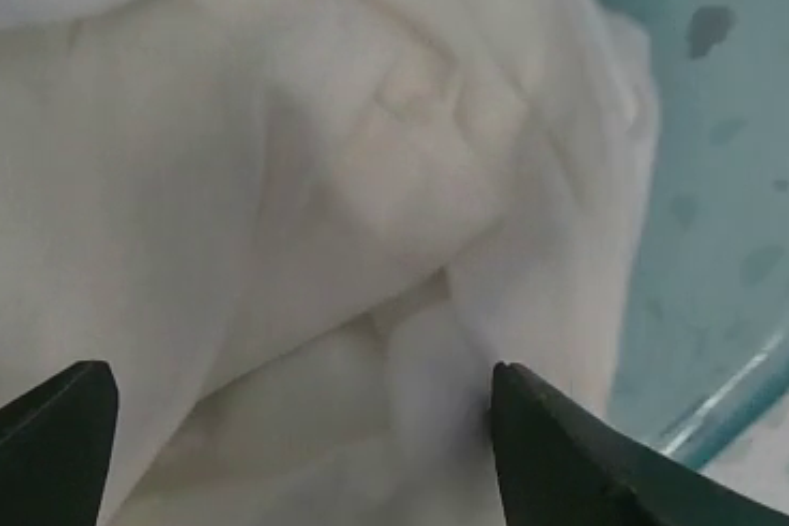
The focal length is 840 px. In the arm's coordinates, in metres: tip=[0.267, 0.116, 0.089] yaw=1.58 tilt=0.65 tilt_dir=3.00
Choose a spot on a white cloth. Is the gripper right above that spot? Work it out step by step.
White cloth: pixel (258, 117)
Going straight down, the gripper lands at: (284, 309)
Gap right in the image ≈ -0.005 m
Gap up in the image ≈ 0.043 m
Image right, in the arm's axes = (cos(yaw), sin(yaw)) = (cos(1.58), sin(1.58)) = (-0.009, 1.000)
Image up, in the arm's axes = (-sin(yaw), cos(yaw)) = (-1.000, -0.009)
Move = gap right · image right + gap up · image up = -0.005 · (-0.009, 1.000) + 0.043 · (-1.000, -0.009) = (-0.043, -0.005) m
Goal = tip + move = (0.267, 0.116) + (-0.043, -0.005) = (0.224, 0.111) m
Length of the move = √((-0.043)² + (-0.005)²) = 0.043 m
Lined up (within 0.02 m)? 0.043 ≥ 0.02, so no
